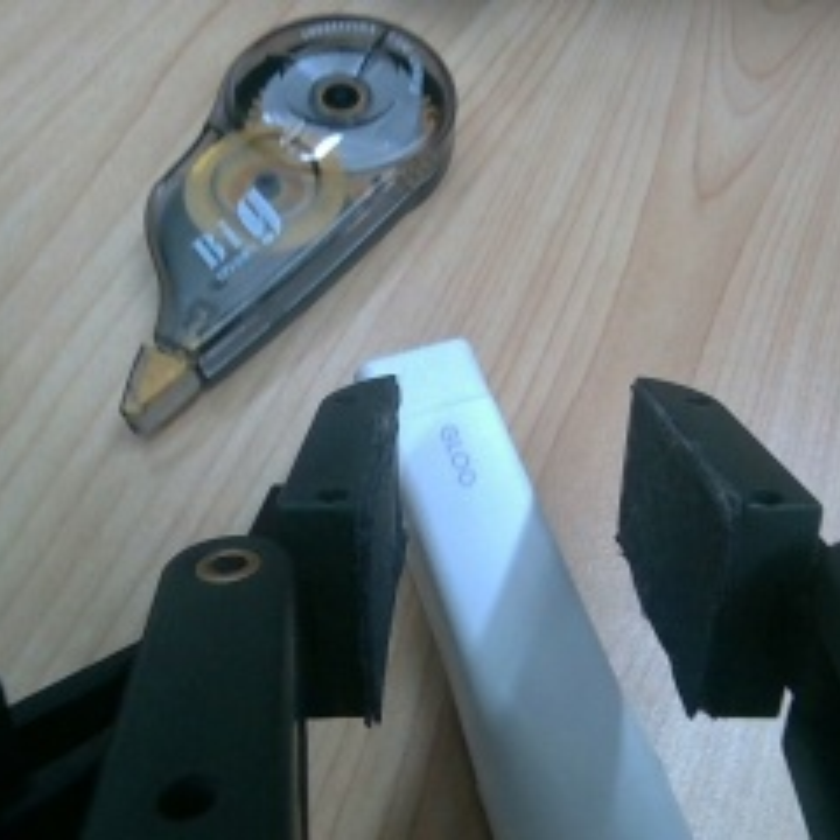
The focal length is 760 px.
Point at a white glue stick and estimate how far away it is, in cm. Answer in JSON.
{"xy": [572, 778], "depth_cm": 9.5}
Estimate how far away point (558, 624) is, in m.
0.104
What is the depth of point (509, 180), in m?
0.168
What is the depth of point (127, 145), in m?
0.166
